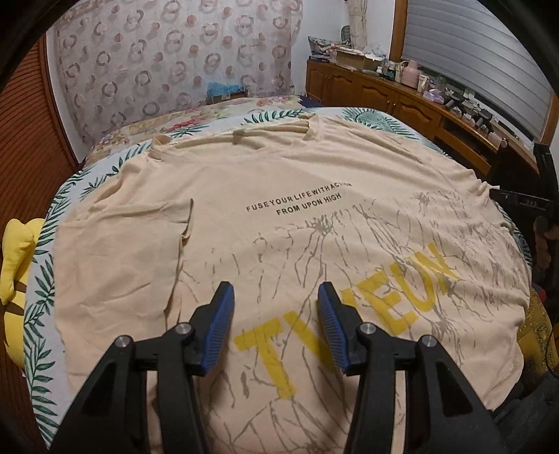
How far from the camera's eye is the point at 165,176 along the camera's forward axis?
0.21 metres

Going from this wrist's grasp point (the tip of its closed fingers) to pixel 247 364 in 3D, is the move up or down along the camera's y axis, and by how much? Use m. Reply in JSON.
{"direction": "down", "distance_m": 0.040}

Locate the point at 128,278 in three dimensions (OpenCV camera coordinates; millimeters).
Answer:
(-113, 35, 132)

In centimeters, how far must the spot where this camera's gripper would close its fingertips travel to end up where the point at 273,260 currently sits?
2.5

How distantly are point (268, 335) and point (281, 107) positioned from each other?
1.31 m

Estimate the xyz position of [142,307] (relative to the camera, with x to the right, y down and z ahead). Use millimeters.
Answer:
(-91, 51, 118)

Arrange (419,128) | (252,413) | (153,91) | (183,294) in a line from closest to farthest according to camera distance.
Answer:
(252,413) < (183,294) < (419,128) < (153,91)

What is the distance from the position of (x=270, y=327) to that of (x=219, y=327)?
40mm

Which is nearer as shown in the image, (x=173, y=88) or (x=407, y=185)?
(x=407, y=185)

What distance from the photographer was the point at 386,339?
0.07m

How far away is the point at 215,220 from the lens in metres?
0.17

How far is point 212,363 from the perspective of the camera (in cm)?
6.9

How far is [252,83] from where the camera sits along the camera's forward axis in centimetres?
170.5

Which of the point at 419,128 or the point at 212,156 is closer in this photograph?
the point at 212,156

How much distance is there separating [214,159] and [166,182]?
0.06m

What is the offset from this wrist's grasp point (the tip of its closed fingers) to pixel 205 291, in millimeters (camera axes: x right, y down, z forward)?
(-47, 4, 1)

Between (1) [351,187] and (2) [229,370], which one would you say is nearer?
(2) [229,370]

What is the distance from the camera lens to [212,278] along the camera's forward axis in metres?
0.14

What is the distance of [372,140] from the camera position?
0.28 m

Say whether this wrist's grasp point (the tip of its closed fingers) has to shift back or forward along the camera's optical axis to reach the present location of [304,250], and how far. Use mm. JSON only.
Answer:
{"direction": "forward", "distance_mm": 24}

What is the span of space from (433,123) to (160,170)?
1.44 m

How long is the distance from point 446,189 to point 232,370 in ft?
1.01

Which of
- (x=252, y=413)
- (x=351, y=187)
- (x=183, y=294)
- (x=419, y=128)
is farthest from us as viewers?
(x=419, y=128)

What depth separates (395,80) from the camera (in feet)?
4.10

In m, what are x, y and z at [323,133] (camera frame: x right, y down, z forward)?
(0.065, -0.138, 0.275)

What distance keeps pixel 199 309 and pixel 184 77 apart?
2.08 meters

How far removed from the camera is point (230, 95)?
5.124 ft
